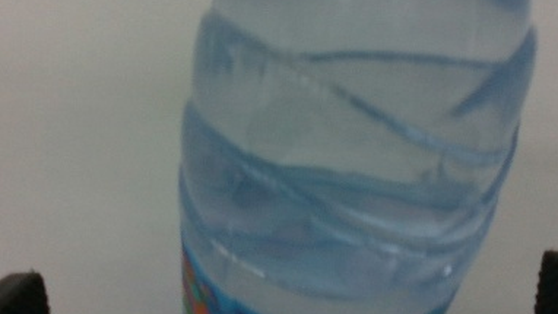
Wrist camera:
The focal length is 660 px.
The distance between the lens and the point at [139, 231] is 8.9 in.
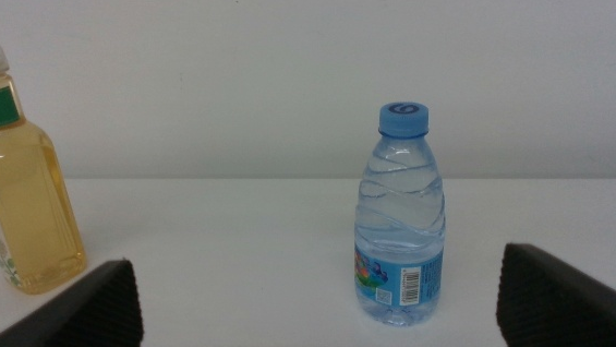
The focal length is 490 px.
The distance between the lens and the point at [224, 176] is 27.0 in.
